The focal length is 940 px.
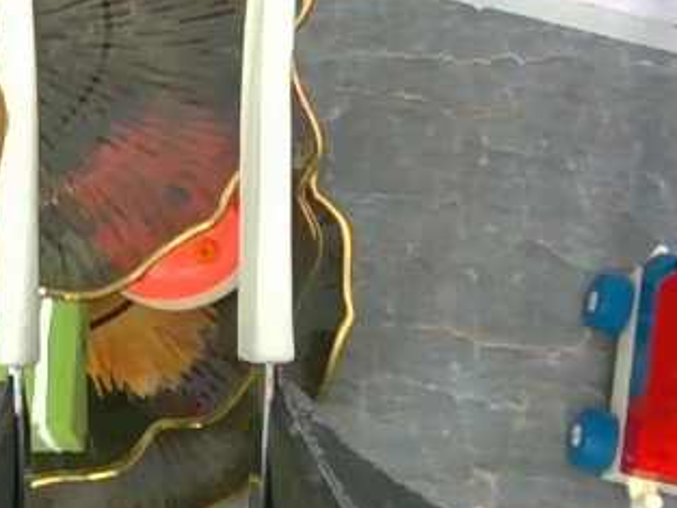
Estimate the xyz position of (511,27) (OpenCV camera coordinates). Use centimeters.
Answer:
(8.8, -12.0, 52.7)

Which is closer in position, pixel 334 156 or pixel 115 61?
pixel 115 61

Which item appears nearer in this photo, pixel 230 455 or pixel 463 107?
pixel 230 455

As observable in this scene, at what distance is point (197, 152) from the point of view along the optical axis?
0.216 metres

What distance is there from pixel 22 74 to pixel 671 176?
43.5cm

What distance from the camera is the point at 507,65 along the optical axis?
1.700ft

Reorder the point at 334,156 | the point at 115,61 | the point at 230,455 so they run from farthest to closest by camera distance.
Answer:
the point at 334,156 → the point at 230,455 → the point at 115,61

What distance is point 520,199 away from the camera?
0.492 meters

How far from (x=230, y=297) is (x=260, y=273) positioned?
202 millimetres

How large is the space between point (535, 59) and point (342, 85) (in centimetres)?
10.1

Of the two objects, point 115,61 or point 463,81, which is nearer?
point 115,61

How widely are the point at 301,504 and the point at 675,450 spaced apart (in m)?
0.343

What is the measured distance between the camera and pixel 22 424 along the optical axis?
11.9 cm

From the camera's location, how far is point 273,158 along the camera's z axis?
130mm

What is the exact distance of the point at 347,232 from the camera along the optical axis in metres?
0.440

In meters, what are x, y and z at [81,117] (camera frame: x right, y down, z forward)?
(-0.065, -0.034, 0.229)

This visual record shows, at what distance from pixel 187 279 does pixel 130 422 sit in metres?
0.053

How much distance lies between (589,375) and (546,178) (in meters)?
0.101

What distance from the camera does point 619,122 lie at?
512 mm

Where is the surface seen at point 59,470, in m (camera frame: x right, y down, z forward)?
(-0.092, 0.072, 0.297)

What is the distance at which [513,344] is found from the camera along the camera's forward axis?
1.530 ft

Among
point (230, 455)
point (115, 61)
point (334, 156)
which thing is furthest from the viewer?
point (334, 156)

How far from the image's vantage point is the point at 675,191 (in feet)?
1.645
